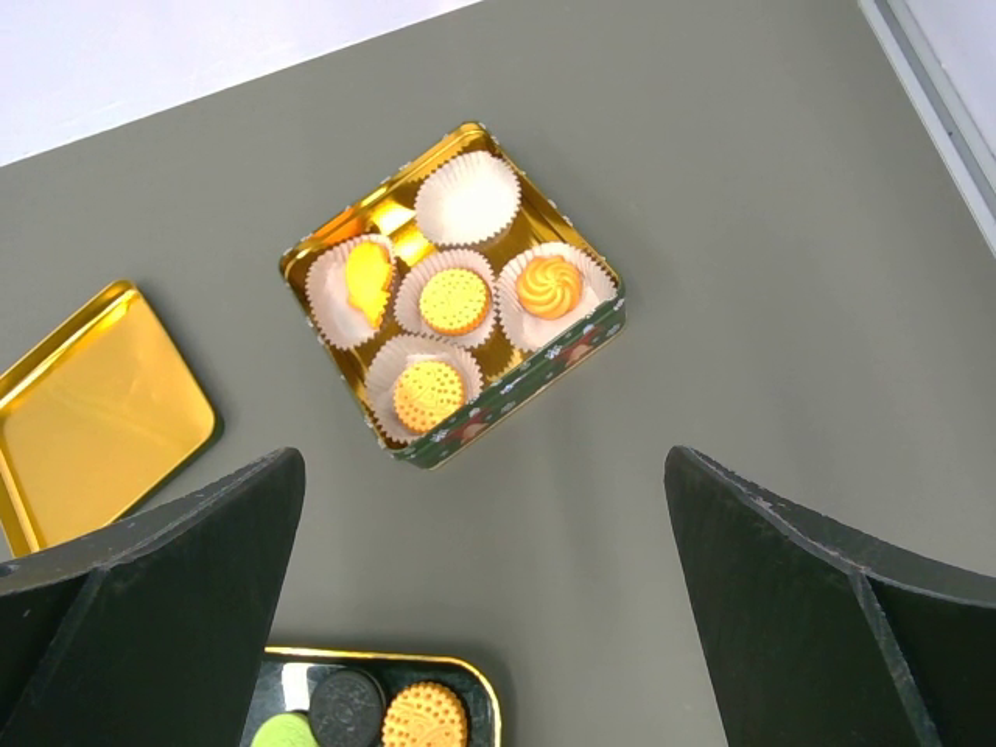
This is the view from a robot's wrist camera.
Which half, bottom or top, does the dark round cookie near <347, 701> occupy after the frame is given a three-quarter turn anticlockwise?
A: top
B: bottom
A: top
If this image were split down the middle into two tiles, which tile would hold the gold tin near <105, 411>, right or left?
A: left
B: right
A: left
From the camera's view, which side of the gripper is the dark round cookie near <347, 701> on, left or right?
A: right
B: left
B: left
